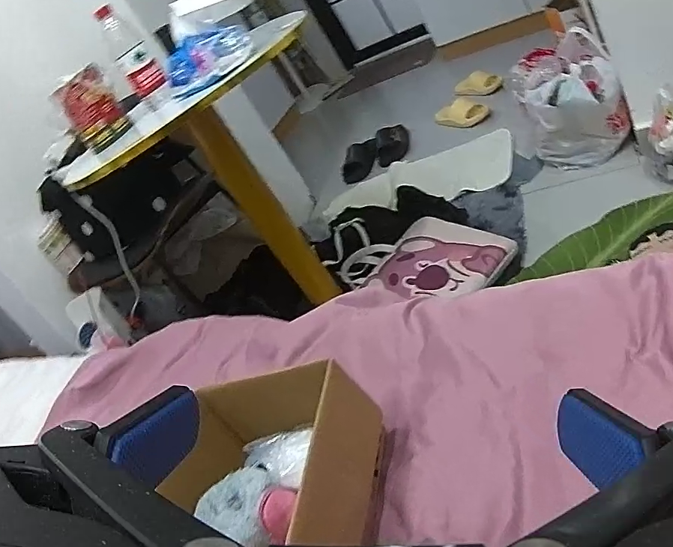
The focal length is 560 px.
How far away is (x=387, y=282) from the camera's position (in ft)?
3.914

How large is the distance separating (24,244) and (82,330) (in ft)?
1.150

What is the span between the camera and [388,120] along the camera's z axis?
224.1cm

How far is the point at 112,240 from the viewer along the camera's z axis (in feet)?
4.443

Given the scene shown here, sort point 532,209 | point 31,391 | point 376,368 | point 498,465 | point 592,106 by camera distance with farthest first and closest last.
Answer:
point 532,209, point 592,106, point 31,391, point 376,368, point 498,465

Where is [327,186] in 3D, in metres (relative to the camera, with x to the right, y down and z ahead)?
(-0.036, -0.318, 2.038)

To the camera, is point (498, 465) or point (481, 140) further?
point (481, 140)

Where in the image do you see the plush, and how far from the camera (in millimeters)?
[249, 497], 377 millimeters

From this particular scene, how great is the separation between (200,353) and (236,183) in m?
0.491

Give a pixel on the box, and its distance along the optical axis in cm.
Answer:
[339,437], 38.2 cm

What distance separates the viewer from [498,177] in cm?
146.7

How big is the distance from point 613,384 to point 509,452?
9.0 cm

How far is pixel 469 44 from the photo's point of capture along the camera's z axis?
7.606 ft

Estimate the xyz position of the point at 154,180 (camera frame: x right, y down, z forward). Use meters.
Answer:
(-0.492, -0.246, 1.430)

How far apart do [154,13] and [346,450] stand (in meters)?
1.498

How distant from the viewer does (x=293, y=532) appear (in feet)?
0.996

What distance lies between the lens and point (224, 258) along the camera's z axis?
1.655 meters

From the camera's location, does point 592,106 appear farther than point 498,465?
Yes

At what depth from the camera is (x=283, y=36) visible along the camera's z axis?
836 millimetres
